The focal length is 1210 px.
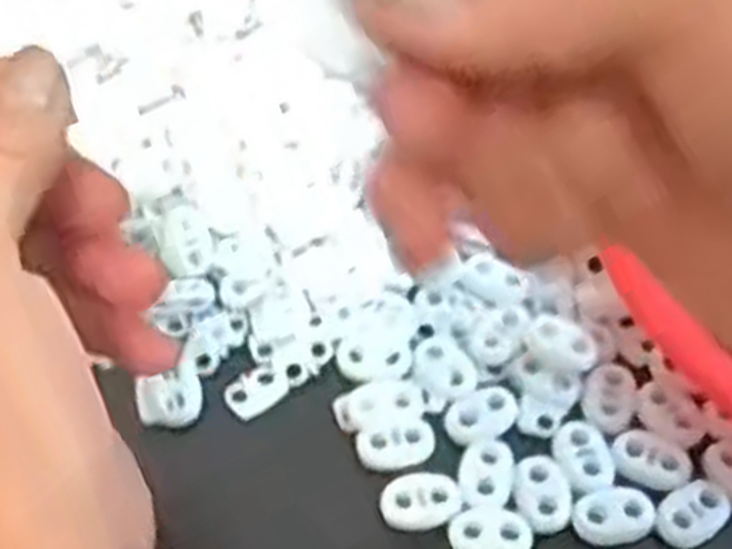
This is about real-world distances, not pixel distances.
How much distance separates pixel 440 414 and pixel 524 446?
2.6cm

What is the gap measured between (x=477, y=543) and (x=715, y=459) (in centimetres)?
7.3

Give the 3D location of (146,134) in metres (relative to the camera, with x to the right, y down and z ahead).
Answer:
(-0.072, -0.046, 0.399)

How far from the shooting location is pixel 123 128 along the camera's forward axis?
0.400m

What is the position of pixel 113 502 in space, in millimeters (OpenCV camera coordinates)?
(-48, 44, 227)

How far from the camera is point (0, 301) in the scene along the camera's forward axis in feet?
0.713

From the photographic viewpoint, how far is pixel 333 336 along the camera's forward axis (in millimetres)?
371

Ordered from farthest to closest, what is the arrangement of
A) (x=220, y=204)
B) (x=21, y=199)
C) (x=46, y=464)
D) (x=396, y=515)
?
1. (x=220, y=204)
2. (x=396, y=515)
3. (x=21, y=199)
4. (x=46, y=464)

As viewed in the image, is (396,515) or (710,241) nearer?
(710,241)

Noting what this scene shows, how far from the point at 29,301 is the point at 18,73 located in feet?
0.195

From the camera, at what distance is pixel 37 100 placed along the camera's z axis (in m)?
0.251

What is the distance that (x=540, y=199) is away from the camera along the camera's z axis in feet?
0.789

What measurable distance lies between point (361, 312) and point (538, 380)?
58mm

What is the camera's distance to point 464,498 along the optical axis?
1.107 feet

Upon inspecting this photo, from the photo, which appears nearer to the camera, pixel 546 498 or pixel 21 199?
pixel 21 199

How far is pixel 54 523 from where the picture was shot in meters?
0.209

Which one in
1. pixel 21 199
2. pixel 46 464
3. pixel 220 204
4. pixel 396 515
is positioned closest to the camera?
pixel 46 464

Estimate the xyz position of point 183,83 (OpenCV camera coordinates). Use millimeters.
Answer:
(-61, -64, 406)

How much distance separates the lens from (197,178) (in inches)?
15.53

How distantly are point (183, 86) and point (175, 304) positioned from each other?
77 millimetres

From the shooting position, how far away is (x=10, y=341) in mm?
215

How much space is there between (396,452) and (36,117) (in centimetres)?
15.0

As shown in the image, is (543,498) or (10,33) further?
(10,33)
